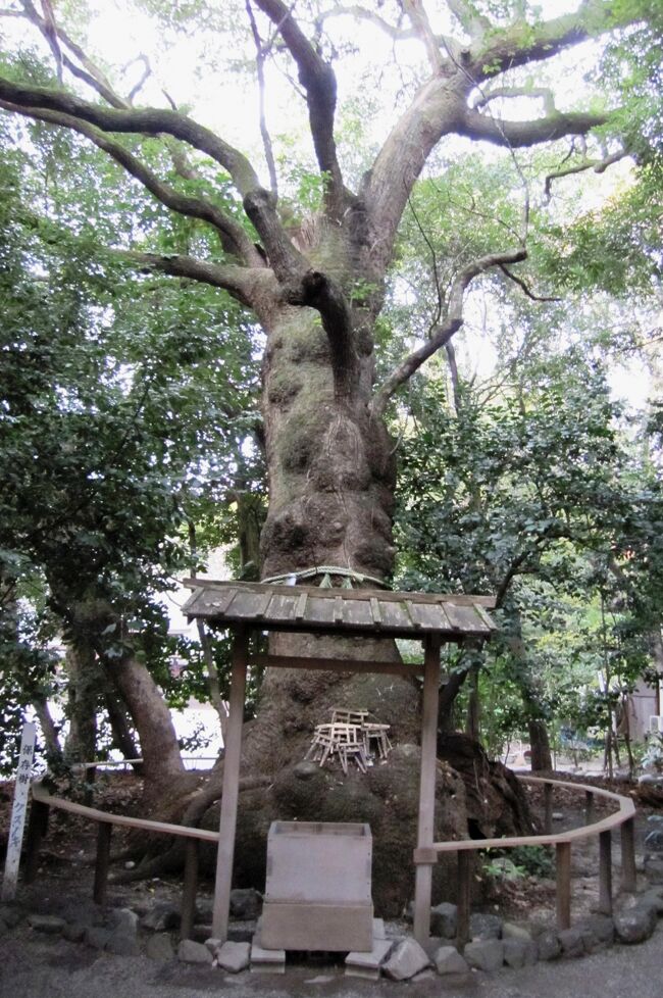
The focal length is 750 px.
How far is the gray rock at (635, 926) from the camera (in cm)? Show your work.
Edges: (613, 922), (656, 922)
Real span ~ 27.7 cm
Span in the image = 656 - 613 = 43 px
Distance = focal length * real span / span in the image = 750 * 27.7 / 43 = 483.1 cm
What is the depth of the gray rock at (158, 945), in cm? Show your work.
Edges: (145, 947), (174, 947)
Real span ~ 16.9 cm
Span in the image = 174 - 145 = 29 px
Distance = focal length * real span / span in the image = 750 * 16.9 / 29 = 437.1 cm
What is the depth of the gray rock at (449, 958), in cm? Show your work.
Edges: (433, 963), (467, 963)
Real span ~ 18.9 cm
Span in the image = 467 - 433 = 34 px
Distance = focal length * real span / span in the image = 750 * 18.9 / 34 = 416.9 cm
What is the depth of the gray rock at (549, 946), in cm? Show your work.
Edges: (549, 931), (549, 961)
Real span ~ 17.8 cm
Span in the image = 961 - 931 = 30 px
Distance = focal length * real span / span in the image = 750 * 17.8 / 30 = 445.0 cm
